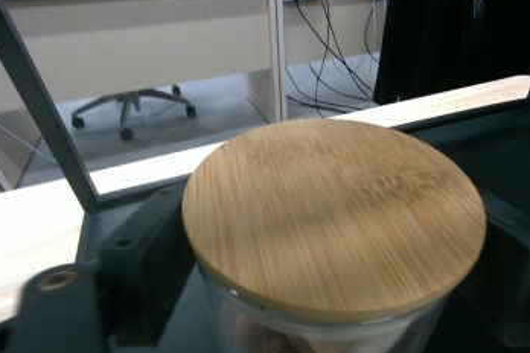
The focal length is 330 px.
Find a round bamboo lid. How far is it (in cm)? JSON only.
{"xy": [334, 218], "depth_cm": 5.9}
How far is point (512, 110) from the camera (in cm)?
30.5
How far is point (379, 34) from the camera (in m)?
1.580
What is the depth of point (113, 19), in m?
1.154
